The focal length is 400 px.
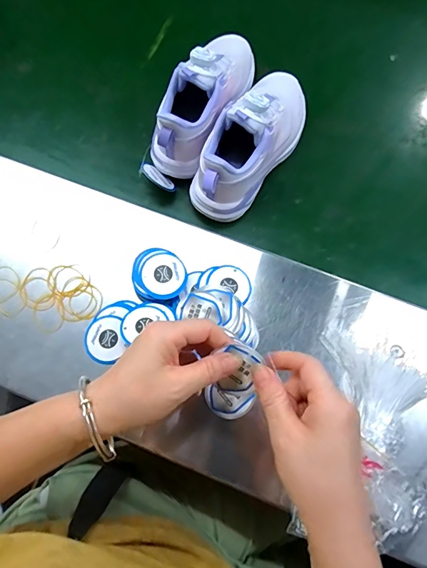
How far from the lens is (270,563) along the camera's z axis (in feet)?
1.600

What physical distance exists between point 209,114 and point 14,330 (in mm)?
319

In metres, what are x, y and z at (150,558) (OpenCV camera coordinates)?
(-0.059, 0.256, 0.382)

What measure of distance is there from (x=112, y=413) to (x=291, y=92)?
0.429m

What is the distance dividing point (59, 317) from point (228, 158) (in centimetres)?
27.1

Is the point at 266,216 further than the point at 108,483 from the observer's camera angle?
Yes

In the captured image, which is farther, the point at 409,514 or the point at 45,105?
the point at 45,105

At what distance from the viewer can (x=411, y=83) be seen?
562mm

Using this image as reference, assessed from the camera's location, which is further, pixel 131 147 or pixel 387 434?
pixel 131 147

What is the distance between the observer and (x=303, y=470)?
26.8 centimetres

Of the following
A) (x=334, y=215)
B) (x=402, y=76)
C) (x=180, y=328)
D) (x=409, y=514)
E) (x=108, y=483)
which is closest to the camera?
(x=180, y=328)

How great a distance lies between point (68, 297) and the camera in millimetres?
433

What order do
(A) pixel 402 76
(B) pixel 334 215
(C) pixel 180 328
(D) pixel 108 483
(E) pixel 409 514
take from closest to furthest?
(C) pixel 180 328 → (E) pixel 409 514 → (D) pixel 108 483 → (B) pixel 334 215 → (A) pixel 402 76

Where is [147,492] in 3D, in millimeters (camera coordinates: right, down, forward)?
(-74, 231, 452)

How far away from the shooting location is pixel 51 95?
53.8 cm

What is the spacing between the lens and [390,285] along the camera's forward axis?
0.473 metres

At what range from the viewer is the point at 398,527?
0.360 meters

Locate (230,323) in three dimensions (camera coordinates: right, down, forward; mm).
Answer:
(17, 41, 419)

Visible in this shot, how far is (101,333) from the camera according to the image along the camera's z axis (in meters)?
0.419

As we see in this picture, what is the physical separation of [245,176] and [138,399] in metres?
0.270

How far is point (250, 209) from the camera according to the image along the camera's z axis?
1.644 feet

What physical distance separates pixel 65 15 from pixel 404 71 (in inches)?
19.69

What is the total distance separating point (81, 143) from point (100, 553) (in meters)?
0.451
